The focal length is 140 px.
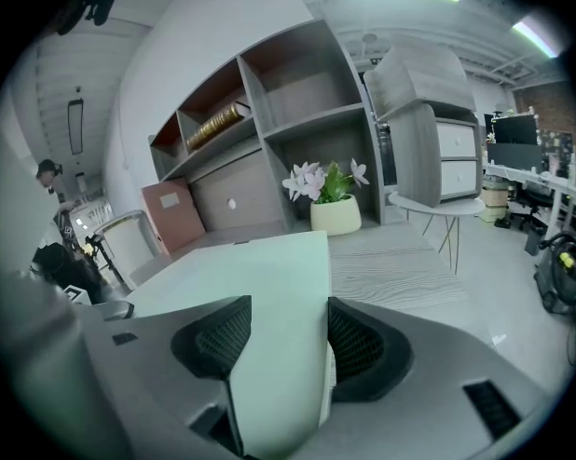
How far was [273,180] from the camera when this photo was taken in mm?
355

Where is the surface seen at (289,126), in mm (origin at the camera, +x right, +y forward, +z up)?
(3, 283, 241)

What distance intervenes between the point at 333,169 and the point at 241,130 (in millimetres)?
296

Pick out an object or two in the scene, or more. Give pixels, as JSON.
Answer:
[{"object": "box", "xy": [268, 271]}]

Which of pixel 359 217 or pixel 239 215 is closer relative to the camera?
pixel 359 217

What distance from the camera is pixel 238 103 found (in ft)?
0.91

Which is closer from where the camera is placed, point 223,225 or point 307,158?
point 307,158

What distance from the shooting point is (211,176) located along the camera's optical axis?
578 mm

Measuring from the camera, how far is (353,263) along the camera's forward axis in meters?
0.21

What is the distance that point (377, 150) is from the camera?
245 millimetres

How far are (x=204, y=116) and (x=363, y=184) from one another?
2.256 ft

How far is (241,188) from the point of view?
0.56 meters

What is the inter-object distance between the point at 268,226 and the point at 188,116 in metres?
0.56

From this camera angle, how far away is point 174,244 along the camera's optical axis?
1.839ft

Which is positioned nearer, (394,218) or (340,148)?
(394,218)

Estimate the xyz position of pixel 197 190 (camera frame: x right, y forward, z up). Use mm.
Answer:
(-473, 644, 206)

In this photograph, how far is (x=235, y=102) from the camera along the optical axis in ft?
0.88

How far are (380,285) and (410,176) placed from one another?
0.64 metres
